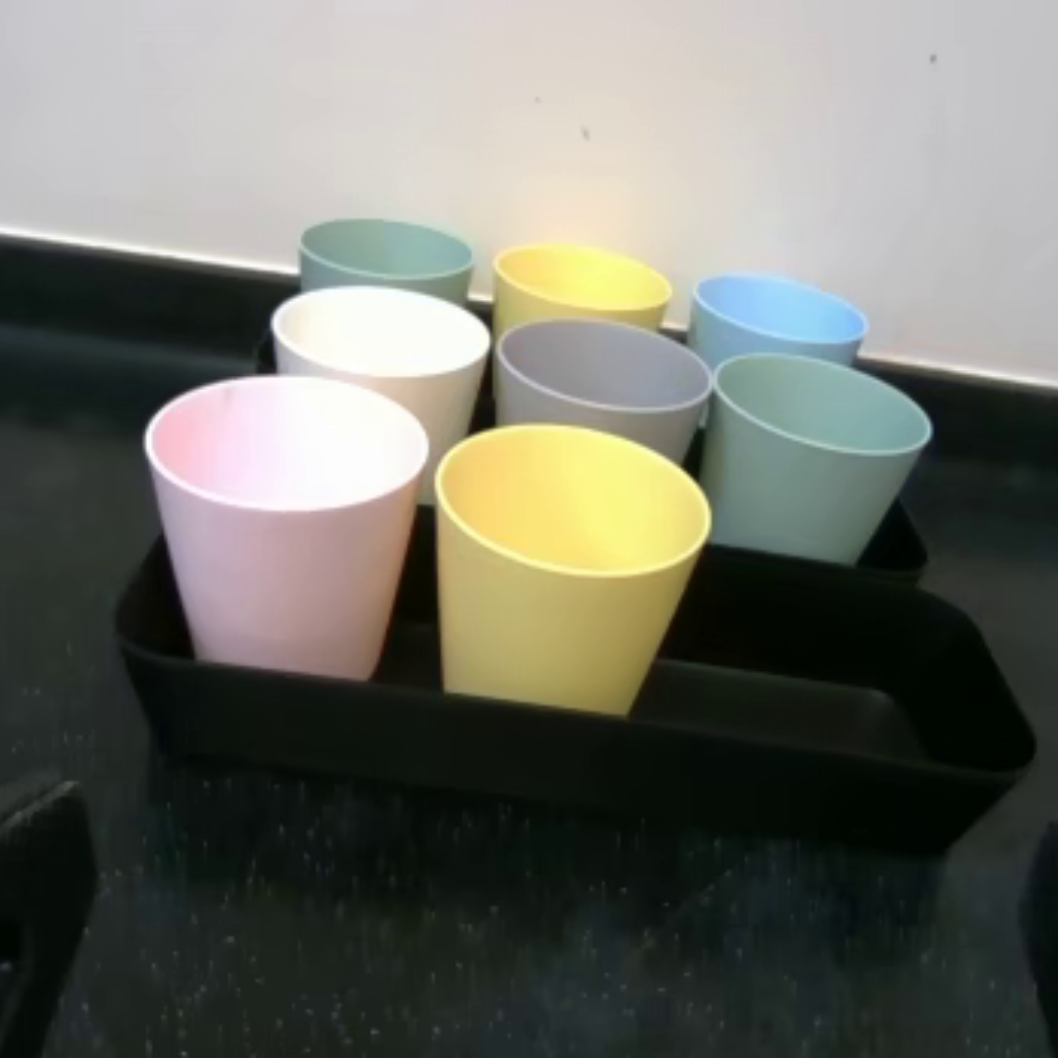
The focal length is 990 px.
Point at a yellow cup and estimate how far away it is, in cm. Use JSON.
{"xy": [573, 515], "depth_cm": 32.3}
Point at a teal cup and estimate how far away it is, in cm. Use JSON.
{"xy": [357, 241], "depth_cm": 46.1}
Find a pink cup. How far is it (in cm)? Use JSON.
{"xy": [290, 454], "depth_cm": 31.5}
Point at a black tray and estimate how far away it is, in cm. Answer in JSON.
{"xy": [855, 709], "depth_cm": 35.3}
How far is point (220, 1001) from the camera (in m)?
0.233
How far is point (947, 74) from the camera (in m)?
0.439
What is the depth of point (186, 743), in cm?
28.8
